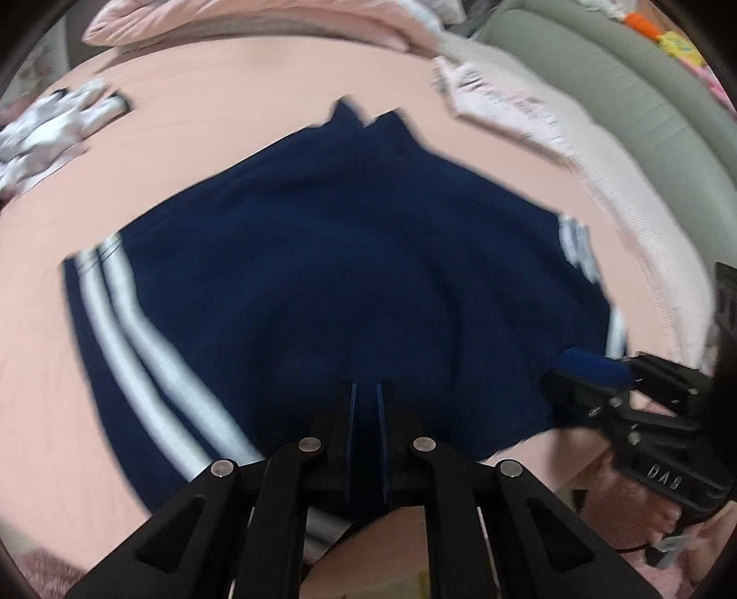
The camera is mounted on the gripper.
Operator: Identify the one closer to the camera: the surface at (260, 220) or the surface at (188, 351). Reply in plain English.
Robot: Comparing the surface at (260, 220) and the surface at (188, 351), the smaller distance from the camera belongs to the surface at (188, 351).
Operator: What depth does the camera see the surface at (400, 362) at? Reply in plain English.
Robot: The surface at (400, 362) lies at roughly 0.134 m from the camera.
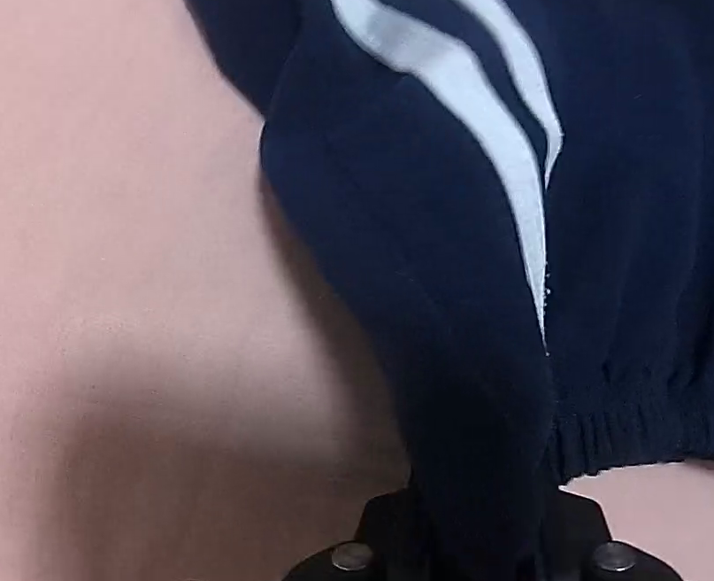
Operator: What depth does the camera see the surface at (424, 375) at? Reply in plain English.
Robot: The surface at (424, 375) lies at roughly 0.098 m from the camera.
